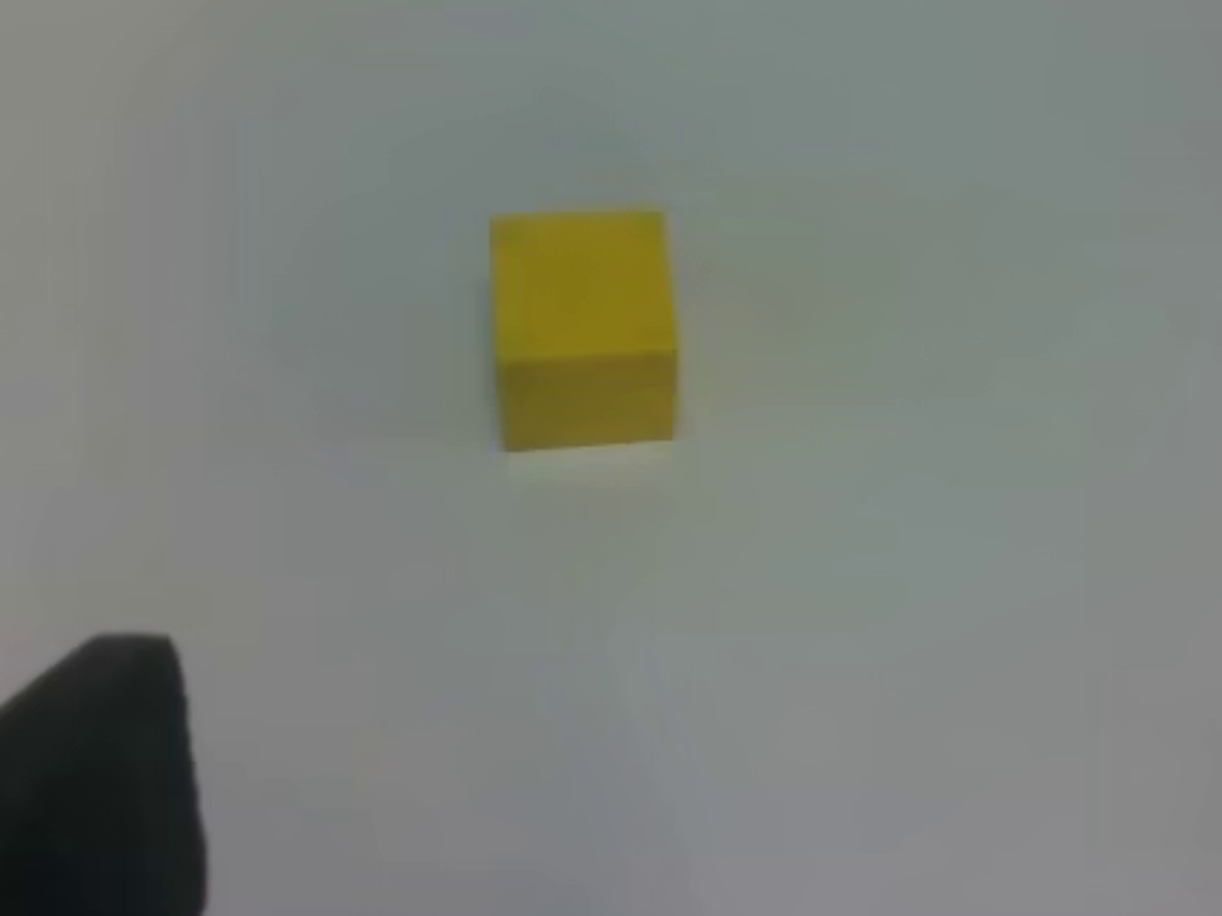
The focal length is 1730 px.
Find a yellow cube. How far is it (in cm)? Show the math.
Pixel: (588, 344)
Endpoints: (582, 213), (589, 445)
Size in pixels = sqrt((589 - 582)^2 + (445 - 213)^2) = 232 px
Physical size ≈ 5.4 cm
Depth = focal length * physical size / size in pixels = 1730 * 5.4 / 232 = 40.3 cm
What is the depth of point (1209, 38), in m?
0.489
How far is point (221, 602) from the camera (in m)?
0.380
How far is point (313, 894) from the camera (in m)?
0.346
